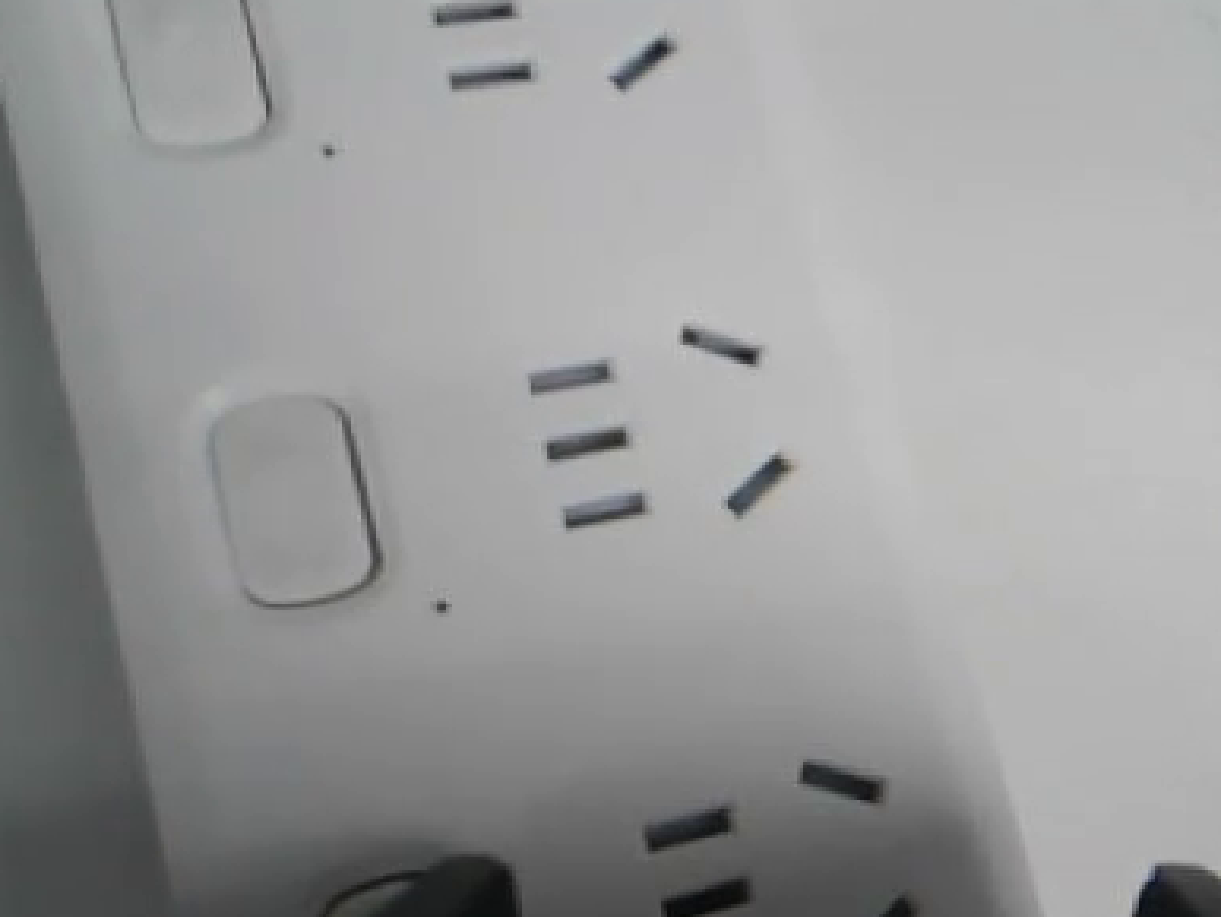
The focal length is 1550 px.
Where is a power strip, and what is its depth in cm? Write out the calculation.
Position in the image: (507, 535)
Endpoints: (160, 815), (915, 580)
Size in pixels = √((915 − 160)² + (815 − 580)²) = 791 px
Actual size ≈ 6.6 cm
Distance from the camera = focal length × actual size / size in pixels = 1550 × 6.6 / 791 = 12.9 cm
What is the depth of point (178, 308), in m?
0.130
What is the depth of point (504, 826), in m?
0.128
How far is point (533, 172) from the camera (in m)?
0.139
